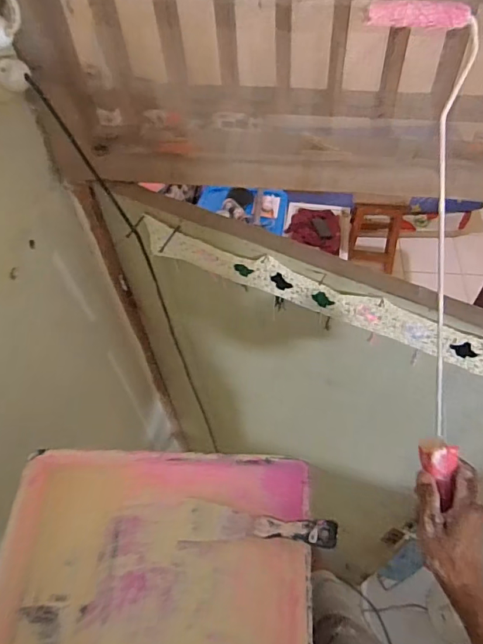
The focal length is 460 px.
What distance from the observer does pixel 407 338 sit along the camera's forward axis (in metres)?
0.67

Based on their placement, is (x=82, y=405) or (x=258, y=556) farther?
(x=82, y=405)

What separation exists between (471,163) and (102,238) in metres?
0.69

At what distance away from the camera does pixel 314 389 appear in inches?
39.33

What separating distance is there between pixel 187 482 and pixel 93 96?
23.21 inches

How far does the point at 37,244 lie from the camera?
77.2 cm

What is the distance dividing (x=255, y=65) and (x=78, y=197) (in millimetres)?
400

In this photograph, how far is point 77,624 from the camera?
22.29 inches

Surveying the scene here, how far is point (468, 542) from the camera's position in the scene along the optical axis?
1.467 feet

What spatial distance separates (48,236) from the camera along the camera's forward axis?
0.79 meters

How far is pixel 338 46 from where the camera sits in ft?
2.06

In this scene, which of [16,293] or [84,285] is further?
[84,285]

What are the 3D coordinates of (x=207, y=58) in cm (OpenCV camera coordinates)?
(-4.9, -39.0, 67.2)

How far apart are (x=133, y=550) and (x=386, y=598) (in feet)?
6.51

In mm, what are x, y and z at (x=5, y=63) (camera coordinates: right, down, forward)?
(-278, -308, 557)

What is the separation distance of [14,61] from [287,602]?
28.14 inches

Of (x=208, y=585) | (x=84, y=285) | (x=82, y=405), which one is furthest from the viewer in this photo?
(x=82, y=405)

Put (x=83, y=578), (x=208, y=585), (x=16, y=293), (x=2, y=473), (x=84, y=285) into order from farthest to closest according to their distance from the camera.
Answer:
(x=84, y=285) → (x=2, y=473) → (x=16, y=293) → (x=83, y=578) → (x=208, y=585)

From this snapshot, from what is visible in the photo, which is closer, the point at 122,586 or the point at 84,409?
the point at 122,586

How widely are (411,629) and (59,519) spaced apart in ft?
6.63

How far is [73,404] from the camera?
1024mm

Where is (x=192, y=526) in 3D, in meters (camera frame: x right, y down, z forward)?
(-0.060, 0.257, 0.596)

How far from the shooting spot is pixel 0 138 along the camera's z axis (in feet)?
2.15
